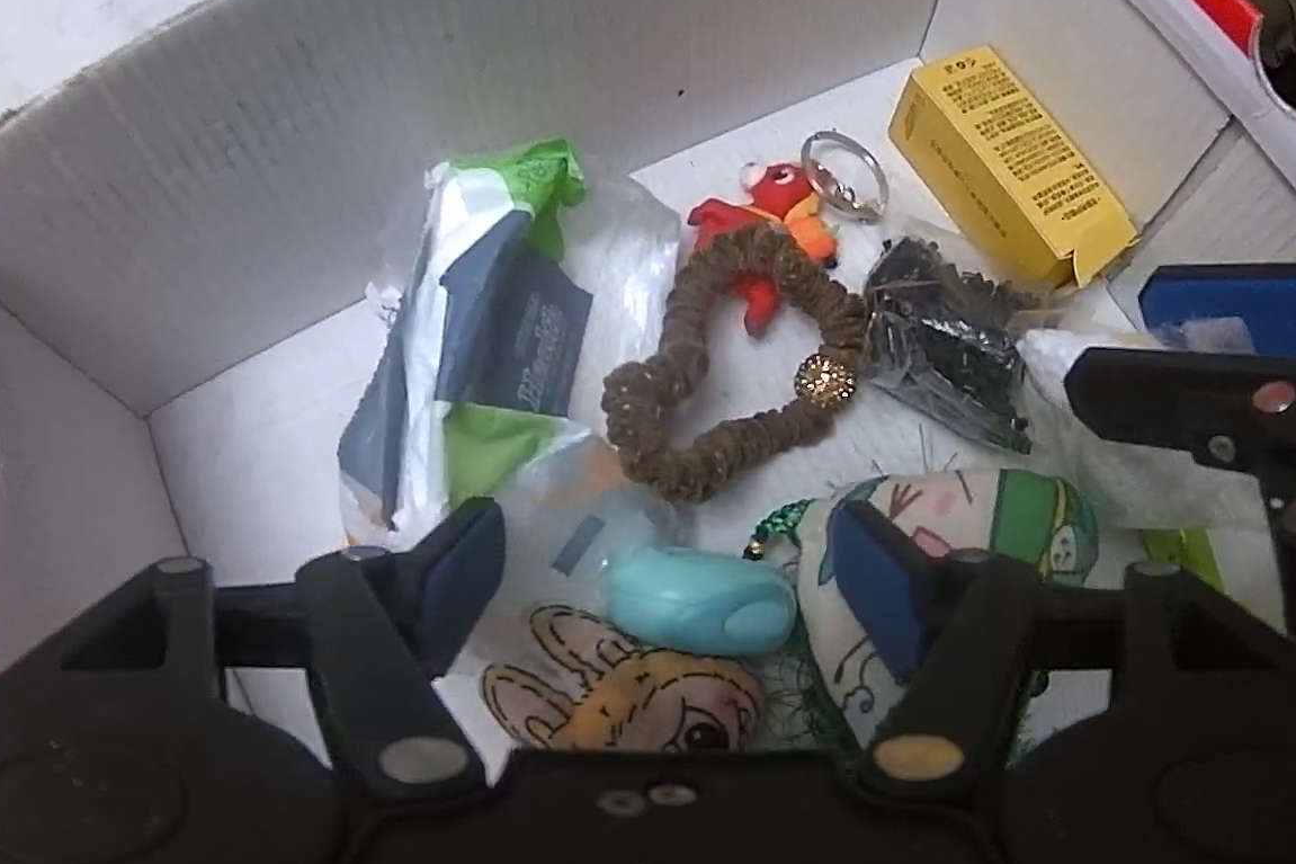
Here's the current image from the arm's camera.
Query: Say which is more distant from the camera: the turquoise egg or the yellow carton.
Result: The yellow carton.
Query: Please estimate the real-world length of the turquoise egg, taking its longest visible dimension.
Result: 4.0 cm.
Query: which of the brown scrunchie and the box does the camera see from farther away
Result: The brown scrunchie.
